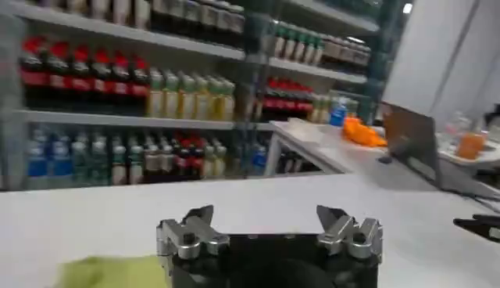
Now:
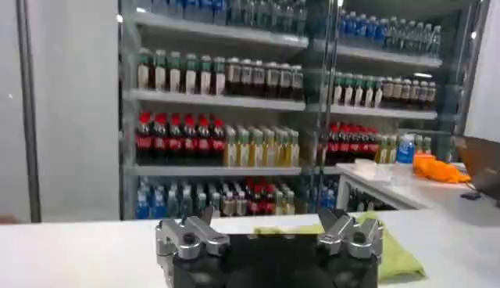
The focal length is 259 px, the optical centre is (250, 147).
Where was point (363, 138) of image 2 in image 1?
[299, 97]
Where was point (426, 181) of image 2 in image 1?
[350, 144]
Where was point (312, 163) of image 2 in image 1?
[245, 119]
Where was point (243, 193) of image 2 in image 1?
[169, 147]
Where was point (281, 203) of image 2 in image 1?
[211, 159]
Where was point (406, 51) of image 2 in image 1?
[348, 9]
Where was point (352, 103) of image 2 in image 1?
[292, 58]
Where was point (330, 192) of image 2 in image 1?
[262, 148]
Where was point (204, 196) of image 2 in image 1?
[121, 149]
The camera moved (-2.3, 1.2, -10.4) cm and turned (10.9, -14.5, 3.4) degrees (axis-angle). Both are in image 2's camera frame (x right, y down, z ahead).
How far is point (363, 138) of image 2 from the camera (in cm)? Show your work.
Match in image 1: (299, 97)
Lens distortion: small
With the camera's turn undone = (299, 97) rotated by (-10.9, 14.5, -3.4) degrees = (368, 140)
Disparity in x = 368 - 363 = 5 px, too small to triangulate
Depth: about 156.7 cm
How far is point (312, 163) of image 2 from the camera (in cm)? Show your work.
Match in image 1: (245, 119)
Lens distortion: small
With the camera's turn undone = (245, 119) rotated by (-10.9, 14.5, -3.4) degrees = (312, 167)
Disparity in y = 167 - 163 = 4 px, too small to triangulate
Depth: about 136.9 cm
